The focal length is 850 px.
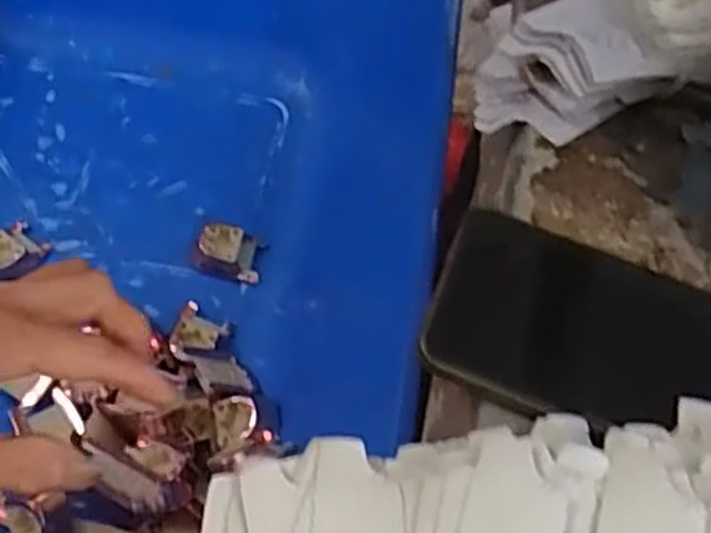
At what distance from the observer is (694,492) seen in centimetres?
28.0

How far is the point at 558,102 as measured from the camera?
0.402m

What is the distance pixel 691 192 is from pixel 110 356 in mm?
242

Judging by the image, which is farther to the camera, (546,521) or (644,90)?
(644,90)

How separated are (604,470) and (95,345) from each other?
17.2 cm

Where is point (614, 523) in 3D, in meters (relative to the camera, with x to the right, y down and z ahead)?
(0.076, 0.077, 0.270)

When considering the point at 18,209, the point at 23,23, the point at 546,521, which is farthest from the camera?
the point at 23,23

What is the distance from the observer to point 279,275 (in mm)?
634

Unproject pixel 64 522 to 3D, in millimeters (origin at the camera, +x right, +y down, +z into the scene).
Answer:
(-170, 149, 476)

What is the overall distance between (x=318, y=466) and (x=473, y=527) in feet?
0.174

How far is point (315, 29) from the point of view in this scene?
726mm

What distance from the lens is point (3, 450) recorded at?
0.877 feet

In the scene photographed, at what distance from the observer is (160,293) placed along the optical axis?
0.613m

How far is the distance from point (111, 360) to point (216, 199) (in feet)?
1.262

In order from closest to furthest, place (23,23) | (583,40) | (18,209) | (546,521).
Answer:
(546,521) → (583,40) → (18,209) → (23,23)

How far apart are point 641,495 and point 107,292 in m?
0.191

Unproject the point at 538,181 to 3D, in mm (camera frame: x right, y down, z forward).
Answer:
(78, -38, 386)

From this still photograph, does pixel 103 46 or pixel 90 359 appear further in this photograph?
pixel 103 46

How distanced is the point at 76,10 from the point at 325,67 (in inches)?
8.82

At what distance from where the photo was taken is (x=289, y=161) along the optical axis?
701 mm

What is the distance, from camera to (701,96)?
0.408 m

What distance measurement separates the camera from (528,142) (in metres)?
0.400

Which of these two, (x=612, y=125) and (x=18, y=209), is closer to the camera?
(x=612, y=125)
